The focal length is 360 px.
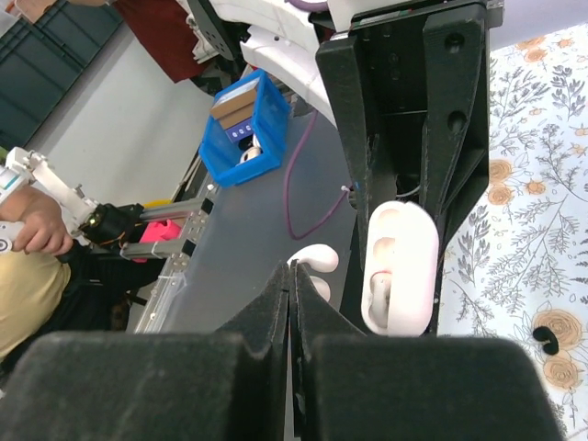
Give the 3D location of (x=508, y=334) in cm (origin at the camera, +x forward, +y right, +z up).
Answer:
(37.4, 22.4, -11.5)

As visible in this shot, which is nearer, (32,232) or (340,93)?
(340,93)

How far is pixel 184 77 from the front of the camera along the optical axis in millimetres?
1454

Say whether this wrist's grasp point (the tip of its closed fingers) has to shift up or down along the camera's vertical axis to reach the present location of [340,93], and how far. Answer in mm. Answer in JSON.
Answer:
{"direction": "up", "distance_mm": 86}

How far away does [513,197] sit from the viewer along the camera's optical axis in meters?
0.449

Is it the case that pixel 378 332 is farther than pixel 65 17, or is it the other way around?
pixel 65 17

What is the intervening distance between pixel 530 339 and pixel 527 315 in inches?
0.98

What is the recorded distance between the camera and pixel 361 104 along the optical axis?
7.11 inches

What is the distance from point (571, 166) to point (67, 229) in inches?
41.05

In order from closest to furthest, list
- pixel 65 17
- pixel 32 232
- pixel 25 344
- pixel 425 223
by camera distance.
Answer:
pixel 425 223 < pixel 32 232 < pixel 25 344 < pixel 65 17

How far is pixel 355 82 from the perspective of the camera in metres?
0.176

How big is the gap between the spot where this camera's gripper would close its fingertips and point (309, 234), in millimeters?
463

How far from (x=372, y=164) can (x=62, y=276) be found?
1.006 m

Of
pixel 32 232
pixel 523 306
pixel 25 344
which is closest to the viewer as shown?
pixel 523 306

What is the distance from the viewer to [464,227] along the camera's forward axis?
0.464m

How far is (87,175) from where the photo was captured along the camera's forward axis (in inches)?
79.83

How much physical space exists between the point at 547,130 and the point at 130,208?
927mm

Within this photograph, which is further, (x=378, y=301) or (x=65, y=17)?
(x=65, y=17)

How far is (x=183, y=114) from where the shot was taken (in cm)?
251.6

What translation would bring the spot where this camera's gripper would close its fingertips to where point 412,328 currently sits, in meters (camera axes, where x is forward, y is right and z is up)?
(0.008, 0.053, -0.026)

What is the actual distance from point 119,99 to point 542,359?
2.414 meters

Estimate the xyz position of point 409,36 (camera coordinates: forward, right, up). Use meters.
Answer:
(0.165, 0.053, 0.087)

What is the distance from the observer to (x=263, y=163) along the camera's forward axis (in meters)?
0.741

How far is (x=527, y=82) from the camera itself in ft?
1.733

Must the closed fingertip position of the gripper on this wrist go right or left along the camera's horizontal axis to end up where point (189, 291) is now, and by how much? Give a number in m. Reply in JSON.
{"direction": "left", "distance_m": 0.206}

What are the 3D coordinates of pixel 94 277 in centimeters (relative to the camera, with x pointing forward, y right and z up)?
(99.1, -55.4, -14.8)

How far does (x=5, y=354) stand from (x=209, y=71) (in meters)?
1.155
